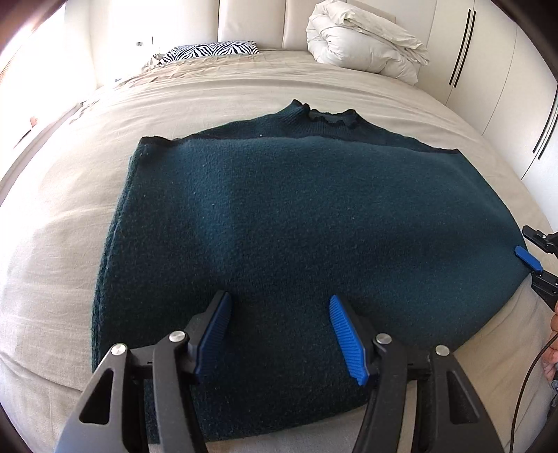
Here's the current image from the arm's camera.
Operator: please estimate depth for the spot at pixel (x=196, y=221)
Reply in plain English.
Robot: Its depth is about 142 mm.
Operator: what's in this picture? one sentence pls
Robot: A dark navy knit garment is spread out on a bed, with black, blue-tipped gripper fingers in front of it.
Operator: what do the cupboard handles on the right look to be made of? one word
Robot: Metal
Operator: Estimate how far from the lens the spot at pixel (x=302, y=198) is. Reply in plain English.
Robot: Close to 157 mm.
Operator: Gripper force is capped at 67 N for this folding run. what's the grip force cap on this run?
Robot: 67 N
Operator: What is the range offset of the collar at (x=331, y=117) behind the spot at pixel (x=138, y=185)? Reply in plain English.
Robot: Around 111 mm, I think.
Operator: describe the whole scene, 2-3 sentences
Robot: A dark navy knit top lies on a pale beige bedsheet, with a pair of black and blue gripper fingers reaching in from the bottom edge. Another blue-tipped gripper is at the right edge by the garment. At the back are a bundle of white bedding, a zebra-striped item and a padded headboard, with white cupboard doors to the right.
